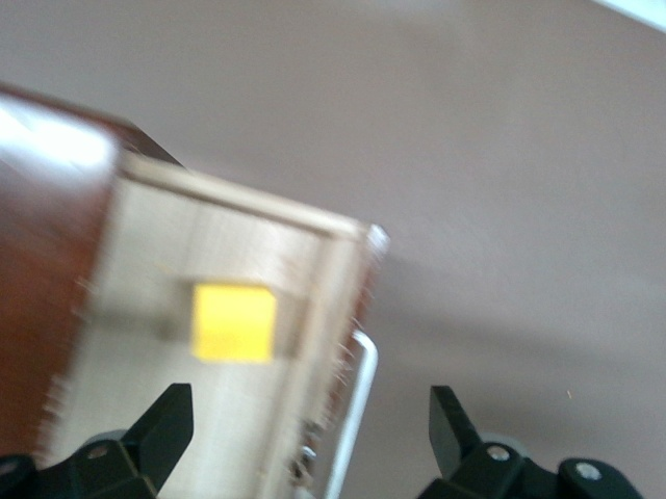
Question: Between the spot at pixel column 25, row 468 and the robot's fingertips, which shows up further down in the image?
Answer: the spot at pixel column 25, row 468

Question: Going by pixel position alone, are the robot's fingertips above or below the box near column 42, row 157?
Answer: below

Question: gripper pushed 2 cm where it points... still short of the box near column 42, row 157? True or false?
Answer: true

